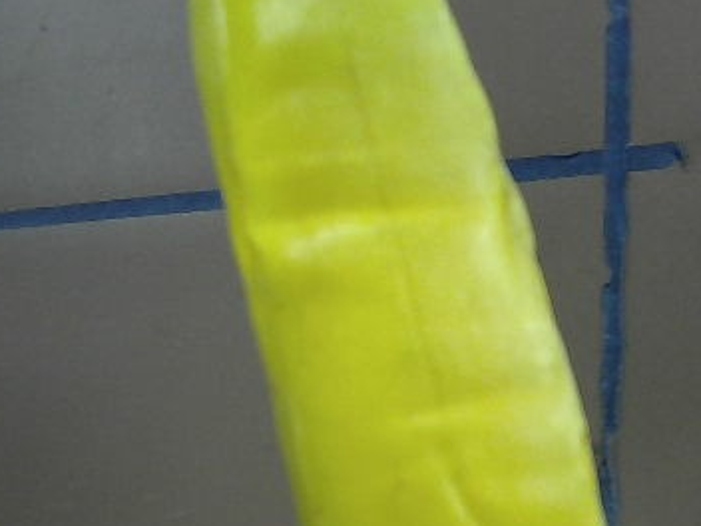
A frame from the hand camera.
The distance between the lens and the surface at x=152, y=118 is 47.9 cm.
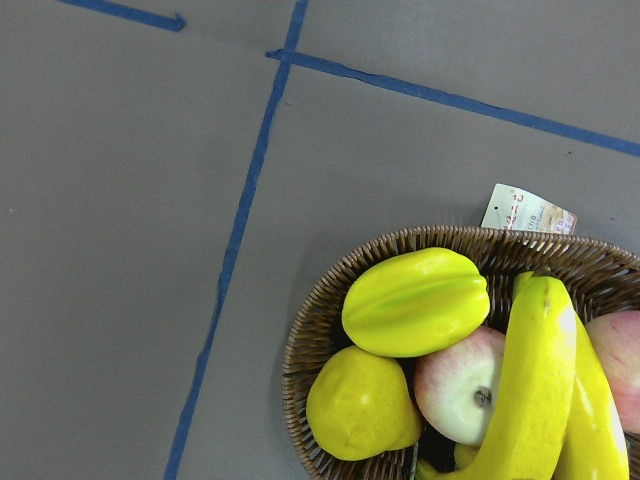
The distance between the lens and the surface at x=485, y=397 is 29.8 cm.
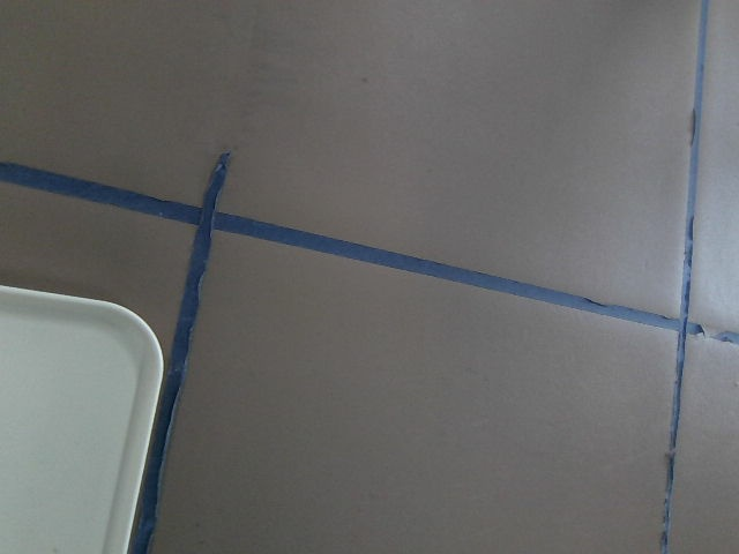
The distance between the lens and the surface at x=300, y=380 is 31.6 cm.
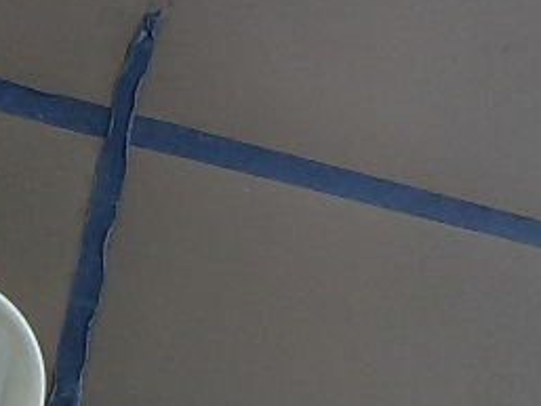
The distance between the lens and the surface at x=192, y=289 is 31.4 cm.
